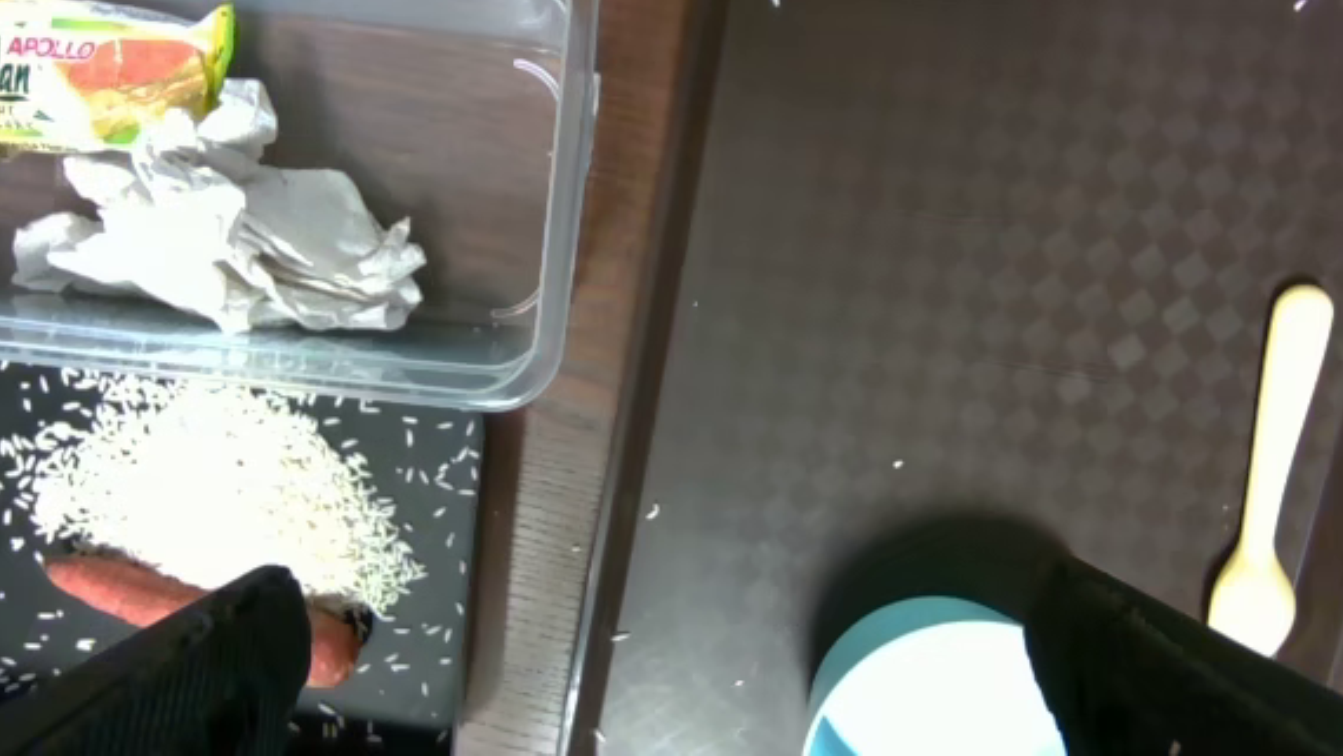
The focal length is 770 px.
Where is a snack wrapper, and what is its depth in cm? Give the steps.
Position in the image: (50, 71)
Opposite edges: (64, 151), (67, 0)
Size in the image = √((67 − 64)² + (151 − 0)²) = 151 px
Physical size ≈ 5.5 cm
Distance from the camera = focal length × physical size ÷ size in the image = 770 × 5.5 ÷ 151 = 28.0 cm
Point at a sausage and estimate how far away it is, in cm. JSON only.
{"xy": [118, 587], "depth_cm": 30.9}
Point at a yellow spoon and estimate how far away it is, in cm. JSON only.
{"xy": [1249, 599], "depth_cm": 30.6}
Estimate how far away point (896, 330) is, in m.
0.305
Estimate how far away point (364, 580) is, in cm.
31.5
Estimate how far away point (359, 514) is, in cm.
31.3
